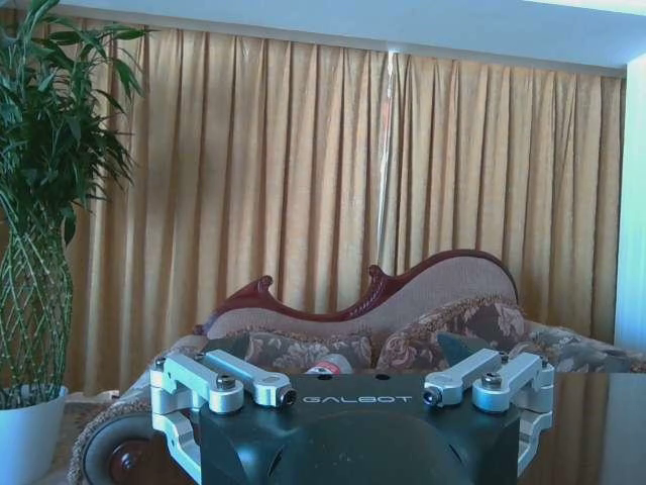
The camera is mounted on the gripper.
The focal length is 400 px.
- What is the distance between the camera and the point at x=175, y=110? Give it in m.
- It's about 2.47 metres away.
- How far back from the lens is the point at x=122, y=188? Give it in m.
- Somewhere near 2.33 metres.
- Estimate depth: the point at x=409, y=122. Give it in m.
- About 2.67 metres.
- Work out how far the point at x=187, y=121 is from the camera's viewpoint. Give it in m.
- It's about 2.48 metres away.
